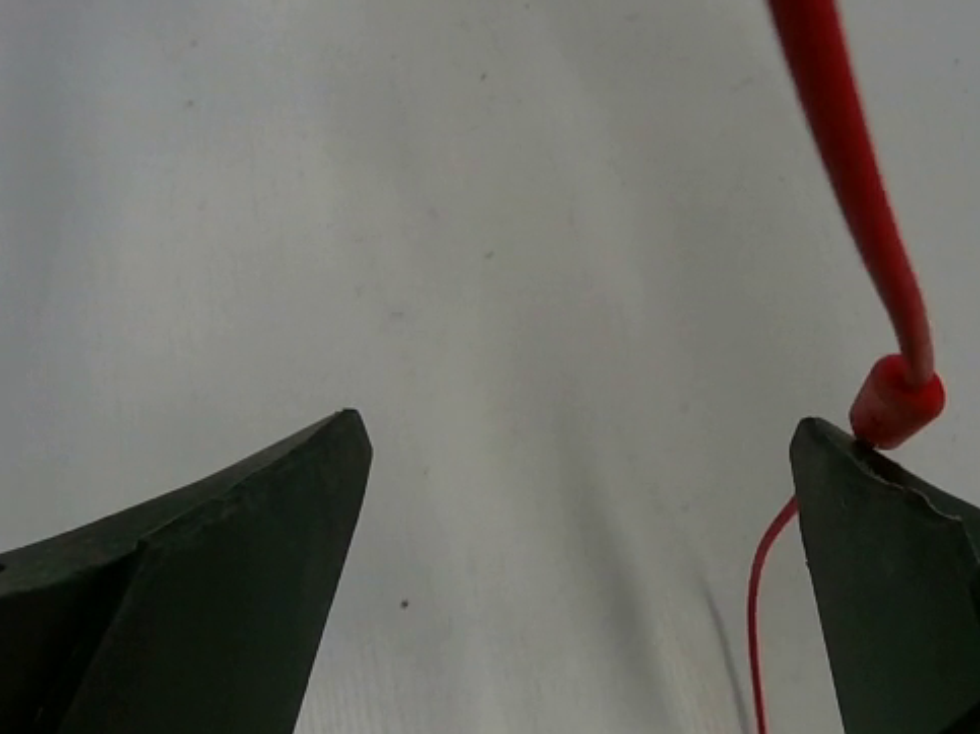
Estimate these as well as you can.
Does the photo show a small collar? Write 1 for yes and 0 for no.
1
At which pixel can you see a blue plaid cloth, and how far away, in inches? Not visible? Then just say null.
null
